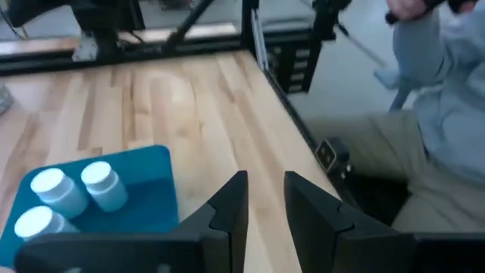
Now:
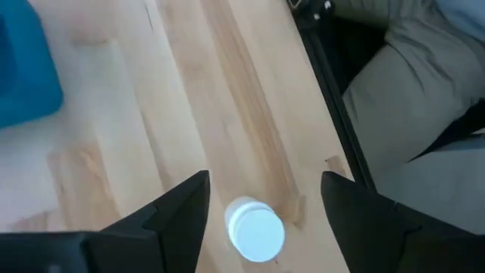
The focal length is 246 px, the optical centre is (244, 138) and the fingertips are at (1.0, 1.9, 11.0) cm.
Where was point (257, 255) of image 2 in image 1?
out of view
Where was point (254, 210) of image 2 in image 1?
out of view
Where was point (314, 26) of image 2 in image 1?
[343, 182]
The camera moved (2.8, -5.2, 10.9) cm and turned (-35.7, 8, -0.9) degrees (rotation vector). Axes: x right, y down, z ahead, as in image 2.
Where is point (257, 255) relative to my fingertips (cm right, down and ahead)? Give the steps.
In image 1: out of view, so can't triangulate
Estimated depth ≈ 17.7 cm
Right of the camera = (x - centre x) × depth / focal length = (257 - 244) × 17.7 / 246 = 0.9 cm
Down from the camera = (y - centre y) × depth / focal length = (255 - 138) × 17.7 / 246 = 8.4 cm
From the fingertips = (right, down, depth) - fingertips = (0.9, 8.4, 17.7) - (1.0, 1.9, 11.0) = (-0.1, 6.5, 6.7) cm
If I closed now, would that point be between the fingertips? no
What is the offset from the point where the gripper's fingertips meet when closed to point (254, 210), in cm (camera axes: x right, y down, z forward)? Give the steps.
In image 1: out of view, so can't triangulate
Estimated depth ≈ 18.4 cm
Right of the camera = (x - centre x) × depth / focal length = (254 - 244) × 18.4 / 246 = 0.7 cm
Down from the camera = (y - centre y) × depth / focal length = (210 - 138) × 18.4 / 246 = 5.4 cm
From the fingertips = (right, down, depth) - fingertips = (0.7, 5.4, 18.4) - (1.0, 1.9, 11.0) = (-0.3, 3.5, 7.4) cm
If I closed now, would that point be between the fingertips? no
